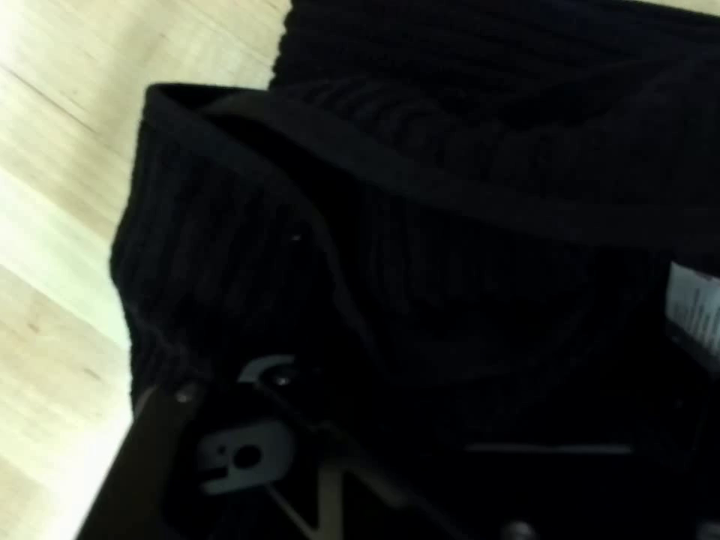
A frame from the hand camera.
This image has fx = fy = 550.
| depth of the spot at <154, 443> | 9.3 cm |
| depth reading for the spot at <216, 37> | 17.8 cm |
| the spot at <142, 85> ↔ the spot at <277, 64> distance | 4.4 cm |
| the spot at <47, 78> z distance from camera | 18.1 cm |
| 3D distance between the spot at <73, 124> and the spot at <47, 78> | 1.7 cm |
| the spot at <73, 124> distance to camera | 18.1 cm |
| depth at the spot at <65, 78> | 18.1 cm |
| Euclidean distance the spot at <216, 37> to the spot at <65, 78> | 5.0 cm |
